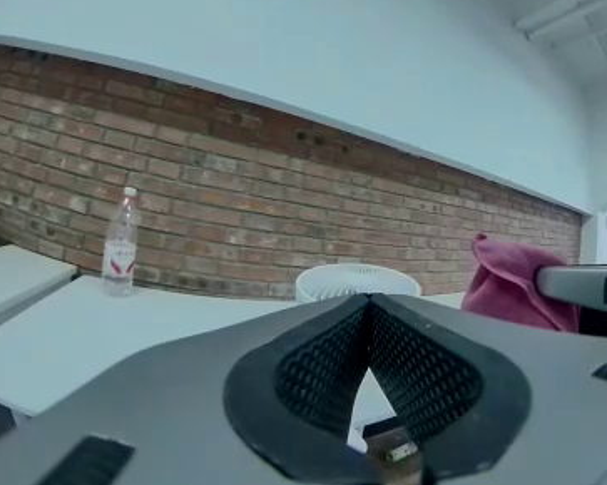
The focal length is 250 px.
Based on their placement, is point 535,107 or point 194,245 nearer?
point 194,245

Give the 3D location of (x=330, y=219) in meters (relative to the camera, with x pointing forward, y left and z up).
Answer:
(1.003, -0.104, 0.087)

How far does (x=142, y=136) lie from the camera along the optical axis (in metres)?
0.779

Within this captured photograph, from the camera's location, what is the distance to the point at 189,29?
637mm

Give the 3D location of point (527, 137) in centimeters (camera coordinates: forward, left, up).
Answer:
(115.8, -148.2, 63.4)

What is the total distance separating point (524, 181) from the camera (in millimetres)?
1174

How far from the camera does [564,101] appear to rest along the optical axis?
1.313m

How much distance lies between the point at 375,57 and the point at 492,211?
46.44 inches

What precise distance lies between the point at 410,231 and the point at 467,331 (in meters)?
1.144

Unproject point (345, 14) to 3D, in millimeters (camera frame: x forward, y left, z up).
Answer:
(749, -125, 916)

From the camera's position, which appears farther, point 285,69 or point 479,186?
point 479,186

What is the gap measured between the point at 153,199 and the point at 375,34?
42.55 inches

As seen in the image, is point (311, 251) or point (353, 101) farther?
point (311, 251)

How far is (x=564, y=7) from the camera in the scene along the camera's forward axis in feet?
2.159

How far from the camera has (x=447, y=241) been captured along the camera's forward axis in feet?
3.921

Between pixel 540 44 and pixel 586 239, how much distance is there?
7.323ft

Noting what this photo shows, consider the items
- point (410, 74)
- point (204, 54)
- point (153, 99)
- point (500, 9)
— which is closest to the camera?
point (204, 54)

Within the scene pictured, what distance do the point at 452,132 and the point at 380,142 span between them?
369 mm

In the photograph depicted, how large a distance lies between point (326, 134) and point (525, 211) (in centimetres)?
162.8

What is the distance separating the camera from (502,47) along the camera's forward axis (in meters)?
1.013

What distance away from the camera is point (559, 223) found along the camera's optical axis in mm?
1621

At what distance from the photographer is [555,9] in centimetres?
71.3

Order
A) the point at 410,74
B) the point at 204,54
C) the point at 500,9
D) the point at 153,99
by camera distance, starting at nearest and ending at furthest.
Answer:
the point at 204,54
the point at 153,99
the point at 410,74
the point at 500,9
